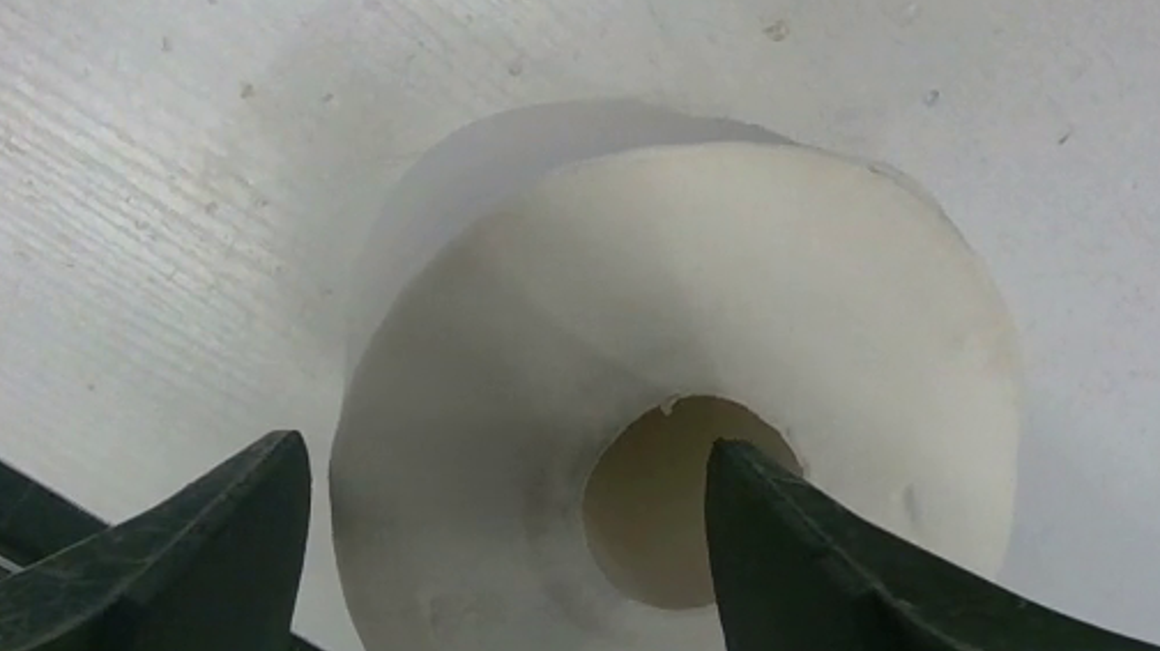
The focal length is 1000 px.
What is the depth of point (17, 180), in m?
0.222
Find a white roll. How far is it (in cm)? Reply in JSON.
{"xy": [650, 279], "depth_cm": 14.0}
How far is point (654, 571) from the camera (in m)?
0.153
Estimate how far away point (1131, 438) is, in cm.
27.9
